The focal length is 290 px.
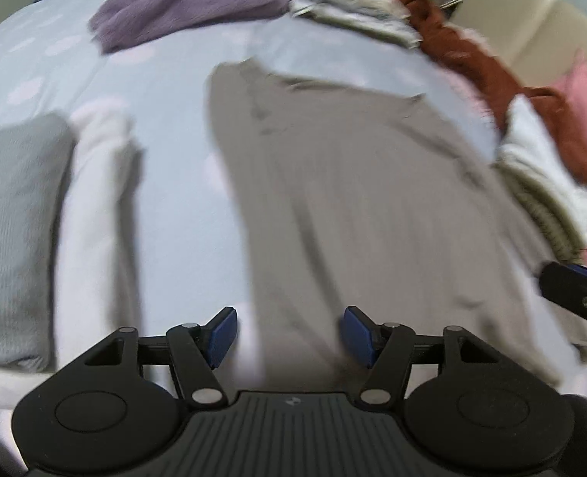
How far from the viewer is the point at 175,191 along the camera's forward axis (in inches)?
8.52

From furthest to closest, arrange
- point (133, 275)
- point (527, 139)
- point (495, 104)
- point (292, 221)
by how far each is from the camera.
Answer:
point (495, 104) → point (527, 139) → point (292, 221) → point (133, 275)

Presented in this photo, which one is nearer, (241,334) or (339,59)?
(241,334)

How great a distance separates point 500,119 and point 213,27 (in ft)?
2.056

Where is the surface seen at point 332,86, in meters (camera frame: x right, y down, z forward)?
(0.053, -0.207, 0.348)

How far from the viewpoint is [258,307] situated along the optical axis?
7.38 inches

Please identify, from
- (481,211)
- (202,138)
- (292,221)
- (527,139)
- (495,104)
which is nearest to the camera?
(292,221)

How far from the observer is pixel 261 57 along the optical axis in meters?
0.357

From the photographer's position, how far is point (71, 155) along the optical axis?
0.157 meters

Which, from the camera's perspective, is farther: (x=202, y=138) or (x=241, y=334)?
(x=202, y=138)

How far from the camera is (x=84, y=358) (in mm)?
66

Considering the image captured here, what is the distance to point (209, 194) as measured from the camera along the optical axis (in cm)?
22.3

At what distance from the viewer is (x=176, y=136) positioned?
24.4 centimetres

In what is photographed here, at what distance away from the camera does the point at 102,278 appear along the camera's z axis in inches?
5.19

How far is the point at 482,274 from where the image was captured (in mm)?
256

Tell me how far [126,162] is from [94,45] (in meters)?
0.344

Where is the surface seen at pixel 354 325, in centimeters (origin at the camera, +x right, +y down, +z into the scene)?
(2.8, 4.0, 12.7)

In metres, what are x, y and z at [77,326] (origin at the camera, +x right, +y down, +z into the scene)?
(-0.112, 0.045, 0.112)

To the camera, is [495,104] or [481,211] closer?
[481,211]

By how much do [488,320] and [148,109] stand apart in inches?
16.28

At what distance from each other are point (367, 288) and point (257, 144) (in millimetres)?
146

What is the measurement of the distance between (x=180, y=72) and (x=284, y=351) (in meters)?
0.336

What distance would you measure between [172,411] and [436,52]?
83.0 centimetres
